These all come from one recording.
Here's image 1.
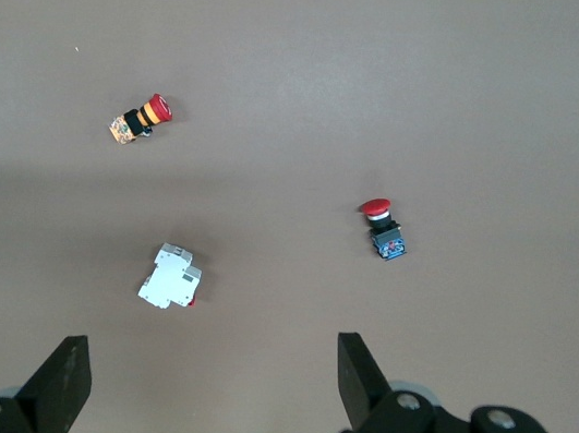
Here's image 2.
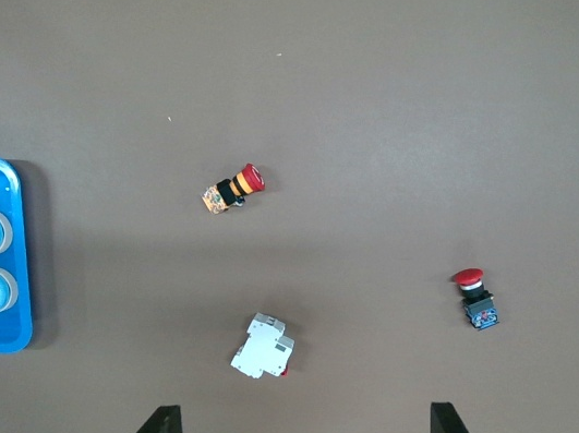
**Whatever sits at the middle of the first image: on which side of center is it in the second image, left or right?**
Right

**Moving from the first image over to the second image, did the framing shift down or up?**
Up

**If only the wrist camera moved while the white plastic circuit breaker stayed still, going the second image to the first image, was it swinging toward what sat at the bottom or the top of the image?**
The bottom

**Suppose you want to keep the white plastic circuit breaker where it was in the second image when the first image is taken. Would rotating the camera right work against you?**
Yes

